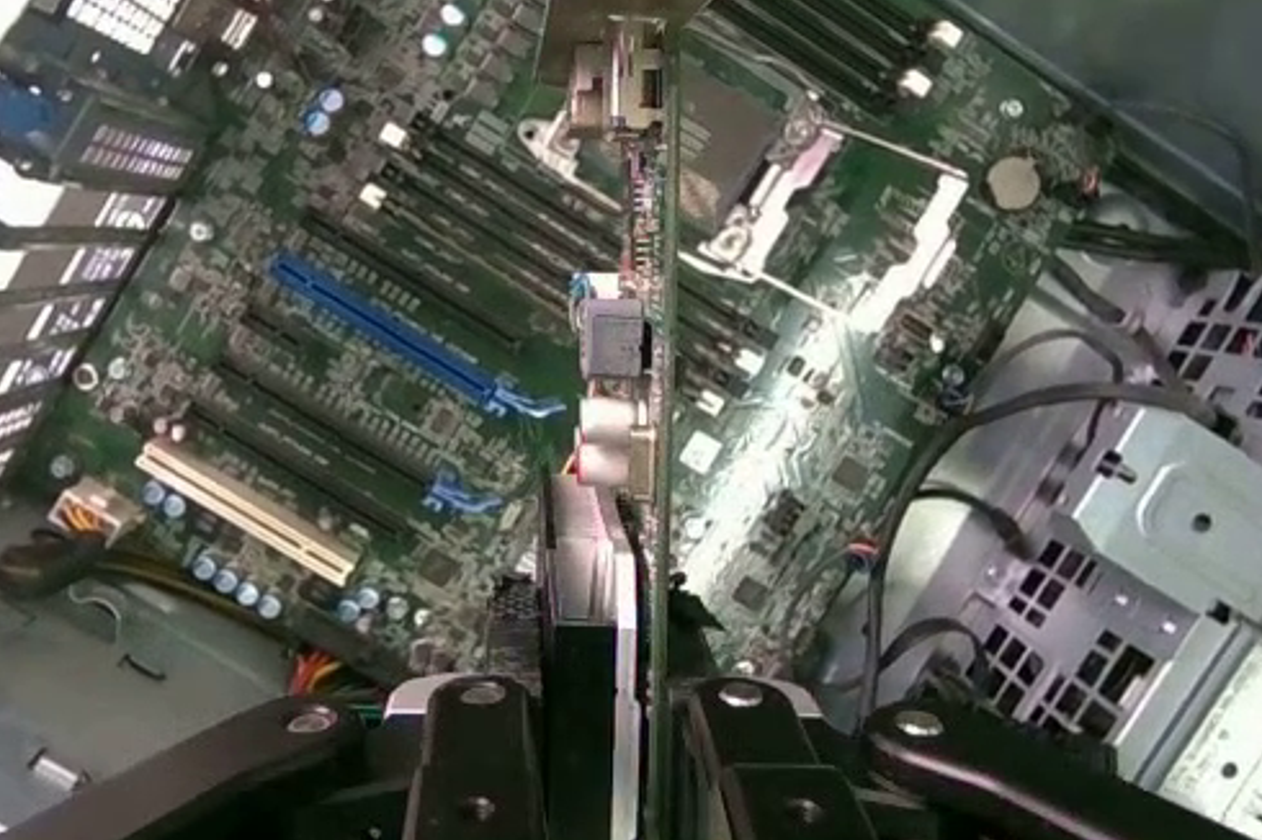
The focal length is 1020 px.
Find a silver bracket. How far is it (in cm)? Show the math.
Position in the image: (1178, 508)
Opposite edges: (1173, 597), (1257, 464)
Apparent size = sqrt((1257 - 1173)^2 + (597 - 464)^2) = 157 px
Actual size ≈ 4.7 cm
Distance = focal length * actual size / apparent size = 1020 * 4.7 / 157 = 30.5 cm
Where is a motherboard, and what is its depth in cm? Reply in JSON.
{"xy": [325, 392], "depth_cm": 37.0}
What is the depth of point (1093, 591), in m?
0.35
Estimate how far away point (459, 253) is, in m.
0.37
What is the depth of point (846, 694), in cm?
38.3
